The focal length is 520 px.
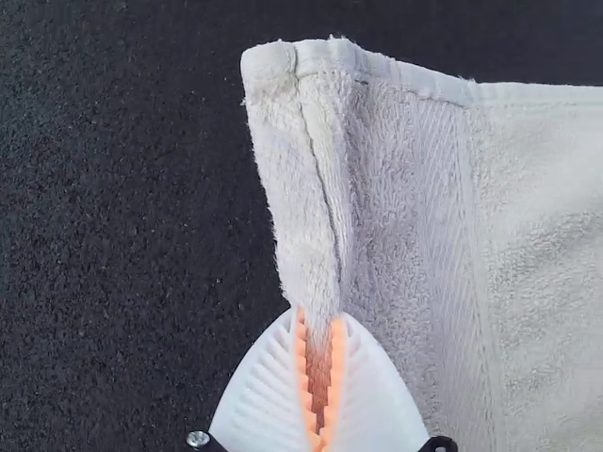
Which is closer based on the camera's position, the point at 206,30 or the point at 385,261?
the point at 385,261

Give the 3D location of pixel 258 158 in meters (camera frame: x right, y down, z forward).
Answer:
(-0.018, -0.021, 0.139)

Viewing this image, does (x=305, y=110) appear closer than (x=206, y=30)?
Yes

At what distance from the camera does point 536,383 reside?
13.9cm

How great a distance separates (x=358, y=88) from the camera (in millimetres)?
139

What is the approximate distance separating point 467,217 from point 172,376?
9.7 centimetres

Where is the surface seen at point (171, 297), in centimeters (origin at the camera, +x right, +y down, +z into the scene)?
(-4.4, 1.8, 14.4)

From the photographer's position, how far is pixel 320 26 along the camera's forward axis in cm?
17.2

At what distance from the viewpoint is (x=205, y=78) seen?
160mm

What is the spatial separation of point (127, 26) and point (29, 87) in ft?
0.14

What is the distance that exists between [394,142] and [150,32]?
0.09m

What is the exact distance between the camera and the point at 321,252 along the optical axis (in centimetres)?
12.7

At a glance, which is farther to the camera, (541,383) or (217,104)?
(217,104)

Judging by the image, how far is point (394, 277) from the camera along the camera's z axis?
0.452 feet

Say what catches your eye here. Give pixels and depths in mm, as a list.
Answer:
- towel (396, 187): 141 mm

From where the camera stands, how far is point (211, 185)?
153 mm

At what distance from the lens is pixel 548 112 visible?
0.517 feet

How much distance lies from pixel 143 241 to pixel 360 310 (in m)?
0.07
